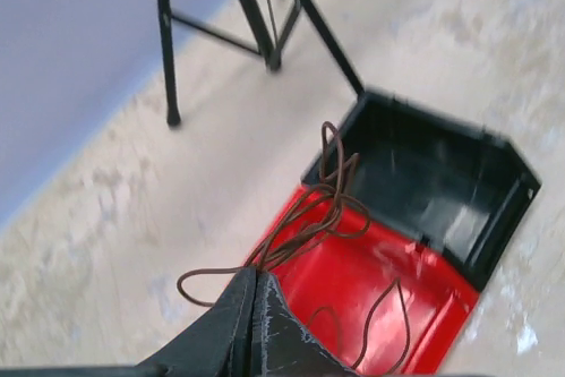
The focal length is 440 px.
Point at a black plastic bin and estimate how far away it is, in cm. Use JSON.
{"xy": [446, 182], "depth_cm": 45.0}
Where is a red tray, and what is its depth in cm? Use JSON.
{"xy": [345, 273], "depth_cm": 44.0}
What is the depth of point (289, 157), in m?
0.517
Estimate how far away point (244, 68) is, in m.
0.593
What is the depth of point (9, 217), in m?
0.601
